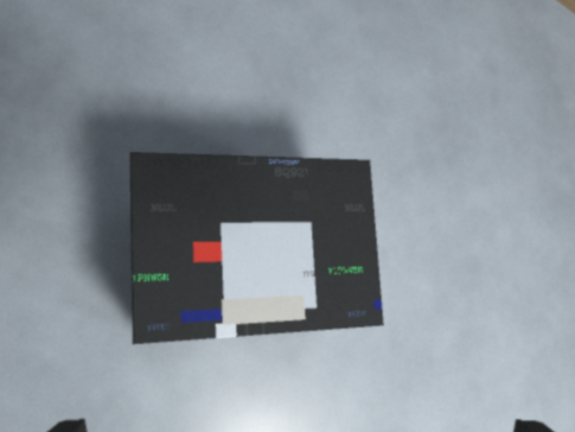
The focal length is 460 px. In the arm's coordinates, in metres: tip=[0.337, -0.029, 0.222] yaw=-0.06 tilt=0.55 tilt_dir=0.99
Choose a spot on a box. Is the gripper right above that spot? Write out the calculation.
Box: at (250, 246)
Spot straight below the gripper: (202, 349)
Error right in the picture ≈ 0.012 m
Error up in the picture ≈ 0.047 m
Picture right, in the arm's axes = (cos(yaw), sin(yaw)) = (cos(-0.06), sin(-0.06)) = (0.998, -0.060)
Picture up, in the arm's axes = (-sin(yaw), cos(yaw)) = (0.060, 0.998)
Move = error right · picture right + error up · picture up = 0.012 · (0.998, -0.060) + 0.047 · (0.060, 0.998) = (0.015, 0.046) m
Target = tip + move = (0.337, -0.029) + (0.015, 0.046) = (0.352, 0.017) m
Distance to move = √(0.015² + 0.046²) = 0.048 m
Lined up (within 0.02 m)? 0.048 ≥ 0.02, so no
